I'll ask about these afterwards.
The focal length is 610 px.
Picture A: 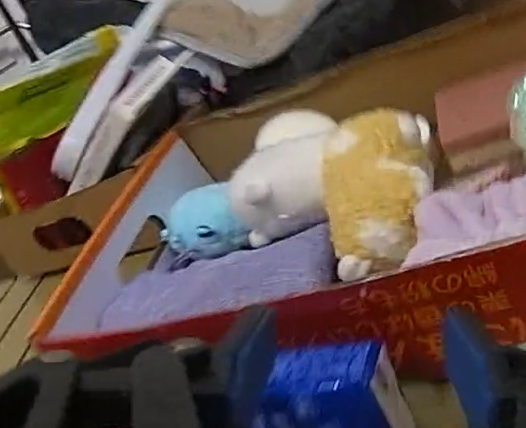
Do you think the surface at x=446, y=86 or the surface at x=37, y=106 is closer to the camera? The surface at x=446, y=86.
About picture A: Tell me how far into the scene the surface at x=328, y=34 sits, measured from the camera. Approx. 44.7 cm.
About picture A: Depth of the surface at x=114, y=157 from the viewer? Approx. 47.6 cm.
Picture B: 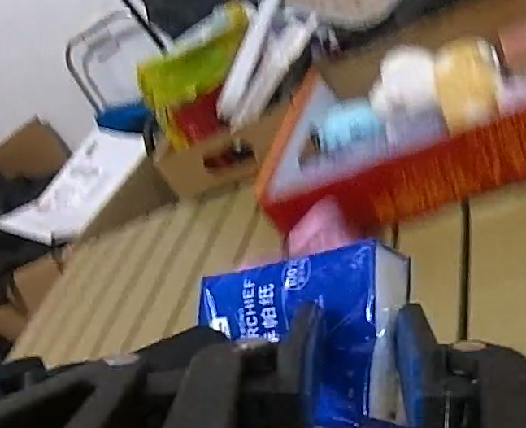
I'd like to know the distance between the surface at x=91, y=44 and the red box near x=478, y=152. Approx. 123.8 cm.
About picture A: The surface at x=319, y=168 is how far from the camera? Approx. 33.5 cm.
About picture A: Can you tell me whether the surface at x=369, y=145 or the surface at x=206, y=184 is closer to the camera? The surface at x=369, y=145.
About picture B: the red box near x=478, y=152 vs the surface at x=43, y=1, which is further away The surface at x=43, y=1.
